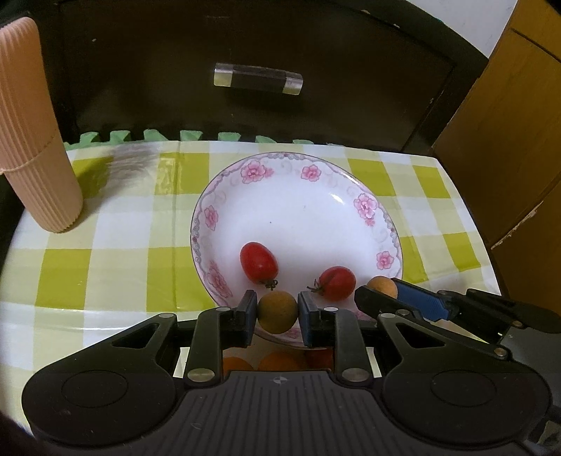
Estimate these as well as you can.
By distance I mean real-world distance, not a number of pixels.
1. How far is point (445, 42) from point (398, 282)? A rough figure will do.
Looks like 27 cm.
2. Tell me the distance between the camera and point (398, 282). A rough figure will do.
Roughly 17 cm from the viewpoint.
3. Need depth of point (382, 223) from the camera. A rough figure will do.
It's about 24 cm away.
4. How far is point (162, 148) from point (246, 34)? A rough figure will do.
About 15 cm.
